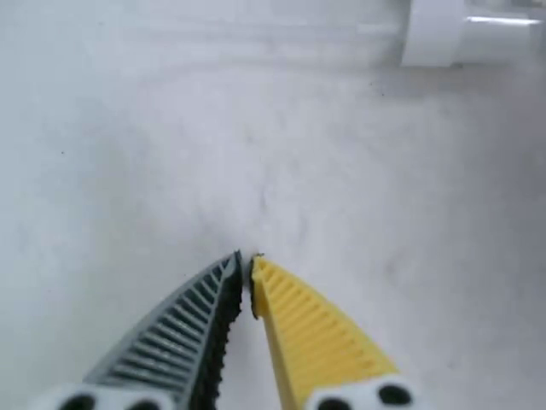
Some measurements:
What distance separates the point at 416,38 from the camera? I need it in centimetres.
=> 14.7
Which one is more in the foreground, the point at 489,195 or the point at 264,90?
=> point at 489,195
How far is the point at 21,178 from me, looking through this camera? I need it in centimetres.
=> 21.3
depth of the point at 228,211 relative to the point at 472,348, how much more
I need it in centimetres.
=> 3.4
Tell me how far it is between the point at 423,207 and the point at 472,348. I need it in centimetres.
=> 5.2
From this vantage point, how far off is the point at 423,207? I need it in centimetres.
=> 14.6
